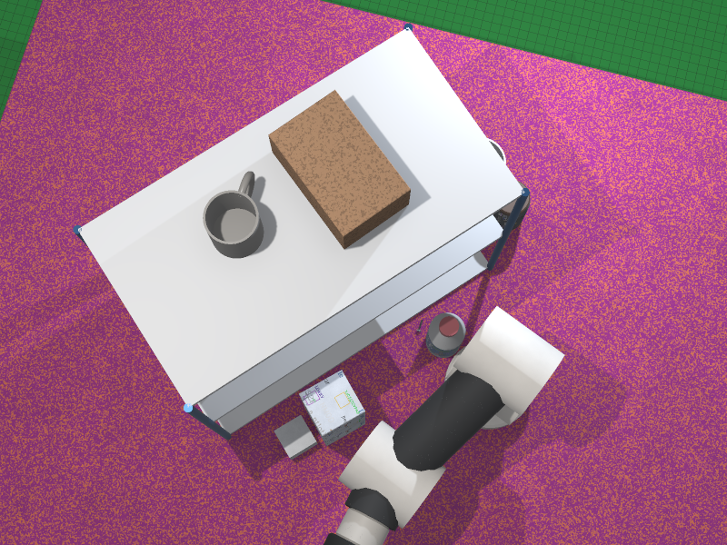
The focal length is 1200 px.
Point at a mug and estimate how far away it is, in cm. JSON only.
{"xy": [234, 221], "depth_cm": 152.5}
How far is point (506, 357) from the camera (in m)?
1.633
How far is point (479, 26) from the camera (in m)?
2.703
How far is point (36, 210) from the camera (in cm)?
199.1
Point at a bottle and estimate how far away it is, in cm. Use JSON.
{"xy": [445, 335], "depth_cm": 180.8}
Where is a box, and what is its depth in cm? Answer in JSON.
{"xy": [333, 408], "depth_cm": 171.8}
